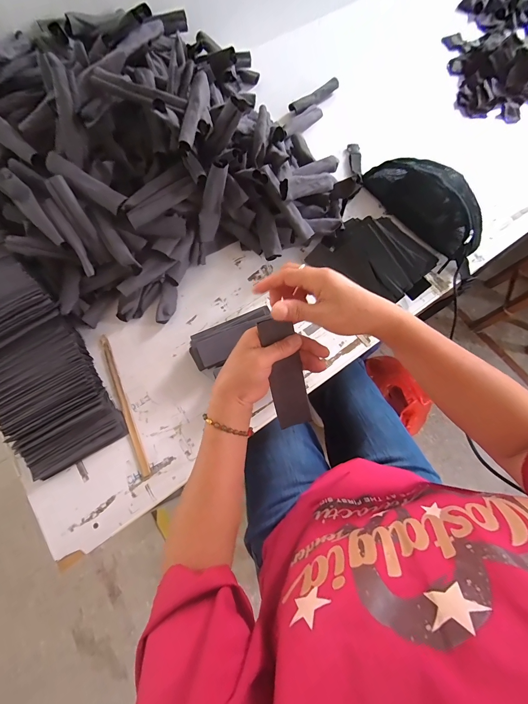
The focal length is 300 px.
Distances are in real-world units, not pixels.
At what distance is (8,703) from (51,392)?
1.45 metres

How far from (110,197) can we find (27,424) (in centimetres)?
40.4

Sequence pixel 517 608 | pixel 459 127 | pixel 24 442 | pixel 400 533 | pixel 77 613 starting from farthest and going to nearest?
pixel 77 613
pixel 459 127
pixel 24 442
pixel 400 533
pixel 517 608

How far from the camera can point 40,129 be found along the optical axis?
0.53 meters

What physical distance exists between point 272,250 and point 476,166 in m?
0.65

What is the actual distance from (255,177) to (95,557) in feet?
4.56

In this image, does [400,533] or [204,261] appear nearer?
[400,533]

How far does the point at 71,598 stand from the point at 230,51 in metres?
1.73

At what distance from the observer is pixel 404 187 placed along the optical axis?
25.02 inches

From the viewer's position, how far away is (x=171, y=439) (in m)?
0.52

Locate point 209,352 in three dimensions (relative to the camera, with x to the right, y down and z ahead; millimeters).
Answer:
(-95, 0, 525)

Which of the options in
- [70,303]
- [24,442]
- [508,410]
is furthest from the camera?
[70,303]

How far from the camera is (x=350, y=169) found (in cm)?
71.5

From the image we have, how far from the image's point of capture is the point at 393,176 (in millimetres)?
643

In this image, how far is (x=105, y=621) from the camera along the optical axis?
1.08 metres

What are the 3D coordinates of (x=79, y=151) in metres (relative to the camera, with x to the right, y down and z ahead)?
(-0.321, -0.348, 0.524)

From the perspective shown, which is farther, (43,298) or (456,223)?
(456,223)

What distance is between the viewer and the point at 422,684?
17.0 cm

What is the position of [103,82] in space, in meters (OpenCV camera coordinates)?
(-0.262, -0.438, 0.490)

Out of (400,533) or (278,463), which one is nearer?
(400,533)

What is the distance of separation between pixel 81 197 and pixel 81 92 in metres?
0.16

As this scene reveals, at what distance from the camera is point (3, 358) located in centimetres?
51.2

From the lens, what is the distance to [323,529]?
33.6cm
